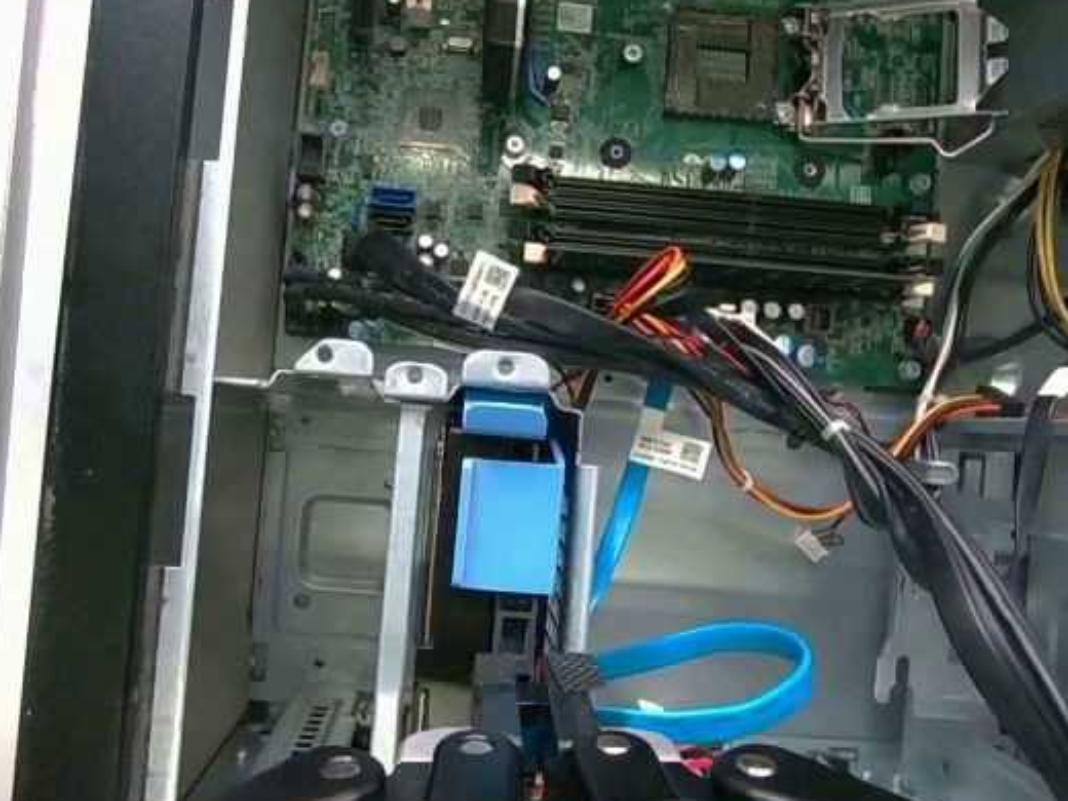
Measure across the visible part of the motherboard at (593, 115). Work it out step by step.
Actual span ≈ 23.5 cm
Edge pixels: (300, 100), (925, 133)
Span in pixels = √((925 - 300)² + (133 - 100)²) = 626 px
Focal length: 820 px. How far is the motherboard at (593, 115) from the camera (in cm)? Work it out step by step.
Depth = focal length × actual span / span in pixels = 820 × 23.5 / 626 = 30.8 cm
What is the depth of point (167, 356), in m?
0.149
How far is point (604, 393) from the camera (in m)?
0.318
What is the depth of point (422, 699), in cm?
16.6
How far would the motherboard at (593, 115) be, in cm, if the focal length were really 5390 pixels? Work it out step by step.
Depth = focal length × actual span / span in pixels = 5390 × 23.5 / 626 = 202.3 cm
